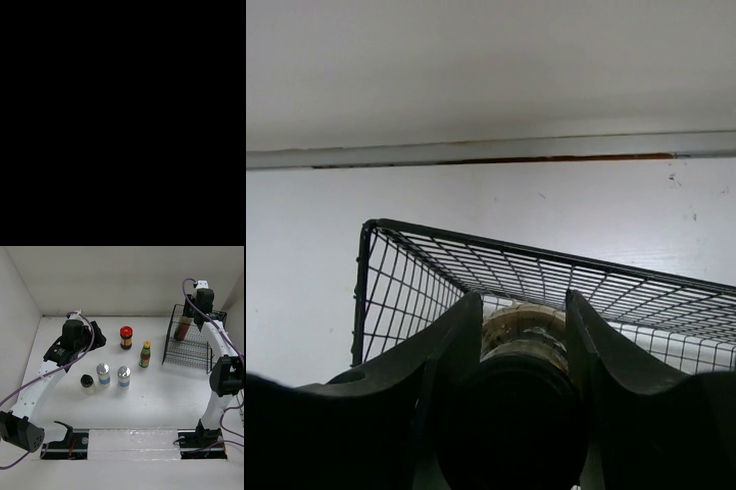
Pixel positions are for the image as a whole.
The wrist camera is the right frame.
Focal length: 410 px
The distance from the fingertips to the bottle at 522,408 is 7.0cm.
